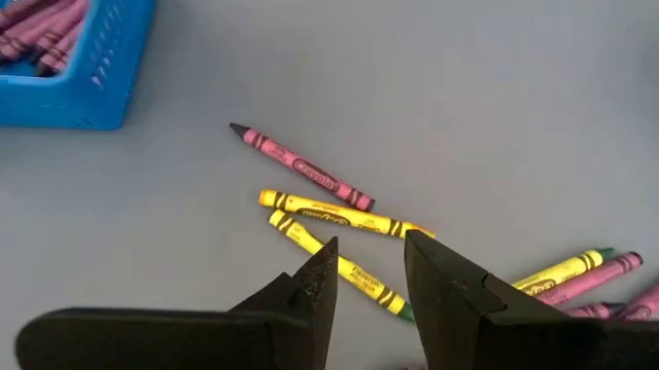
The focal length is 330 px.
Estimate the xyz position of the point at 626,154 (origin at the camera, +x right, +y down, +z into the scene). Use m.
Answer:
(0.182, -0.021, 0.204)

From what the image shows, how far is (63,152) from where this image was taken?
0.587 feet

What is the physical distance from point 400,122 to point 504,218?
0.080m

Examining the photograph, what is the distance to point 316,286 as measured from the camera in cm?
6.8

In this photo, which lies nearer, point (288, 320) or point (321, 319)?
point (288, 320)

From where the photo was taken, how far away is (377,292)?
15.8 cm

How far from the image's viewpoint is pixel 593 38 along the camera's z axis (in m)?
0.239

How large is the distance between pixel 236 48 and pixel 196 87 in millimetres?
38

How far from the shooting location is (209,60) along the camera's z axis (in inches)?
8.20

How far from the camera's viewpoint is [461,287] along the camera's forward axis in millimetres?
67

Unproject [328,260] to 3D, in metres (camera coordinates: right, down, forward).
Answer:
(-0.001, 0.017, 0.080)

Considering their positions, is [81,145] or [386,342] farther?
[81,145]

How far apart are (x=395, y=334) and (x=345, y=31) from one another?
18.9 cm

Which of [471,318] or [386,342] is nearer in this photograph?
[471,318]

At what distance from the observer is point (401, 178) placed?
18.8 cm

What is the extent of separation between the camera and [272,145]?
182 millimetres

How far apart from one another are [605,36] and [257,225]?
0.918 ft

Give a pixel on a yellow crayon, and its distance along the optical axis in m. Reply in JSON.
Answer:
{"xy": [357, 276], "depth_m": 0.160}
